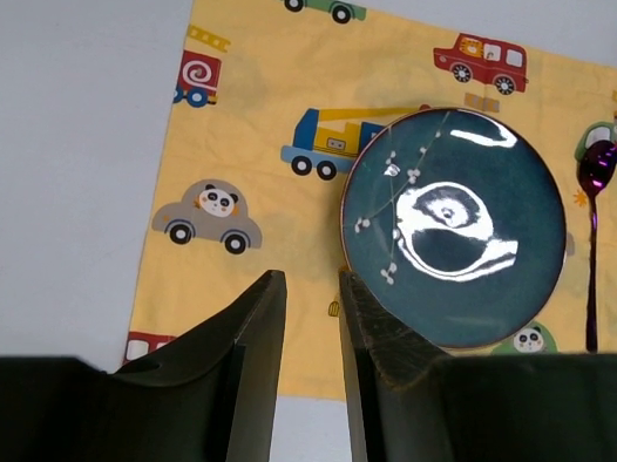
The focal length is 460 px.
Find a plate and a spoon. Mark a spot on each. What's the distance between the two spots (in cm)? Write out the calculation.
Plate: at (453, 222), depth ≈ 42.1 cm
Spoon: at (598, 163), depth ≈ 44.0 cm
Difference in the image plane ≈ 15.8 cm
Depth difference = 44.0 − 42.1 = 1.9 cm
Straight-line distance = √(difference in the image plane² + depth difference²) = √(15.8² + 1.9²) = 15.9 cm
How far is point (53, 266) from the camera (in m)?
0.362
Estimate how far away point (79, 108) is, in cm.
38.0
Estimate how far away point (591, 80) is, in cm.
47.4
